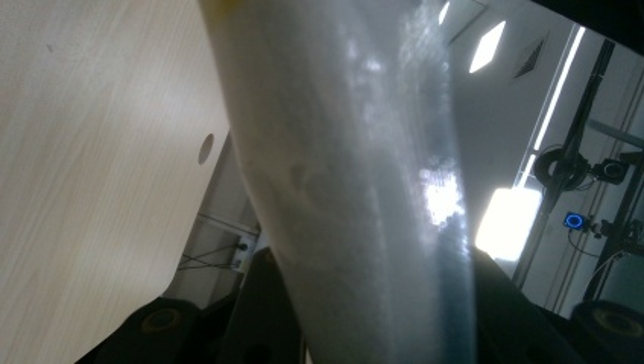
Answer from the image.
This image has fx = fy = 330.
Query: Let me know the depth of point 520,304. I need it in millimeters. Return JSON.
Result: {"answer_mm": 65}
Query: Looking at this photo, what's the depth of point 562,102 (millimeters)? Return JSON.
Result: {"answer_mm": 2425}
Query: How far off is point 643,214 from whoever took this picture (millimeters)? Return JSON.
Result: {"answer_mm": 1939}
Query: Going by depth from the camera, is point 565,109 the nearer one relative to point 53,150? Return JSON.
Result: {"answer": false}
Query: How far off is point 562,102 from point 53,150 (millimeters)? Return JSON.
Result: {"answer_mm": 3013}
